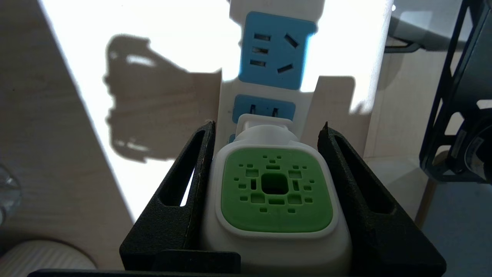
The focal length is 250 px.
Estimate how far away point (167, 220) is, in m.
0.08
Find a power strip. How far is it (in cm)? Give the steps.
Location: (275, 50)
Edges: (222, 70), (302, 80)
Apparent size = √((302 - 222)² + (80 - 70)²) = 81 px
Actual size ≈ 4.3 cm
Distance from the camera = focal length · actual size / apparent size = 250 · 4.3 / 81 = 13.3 cm
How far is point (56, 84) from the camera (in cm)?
16.5
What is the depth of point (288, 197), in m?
0.09
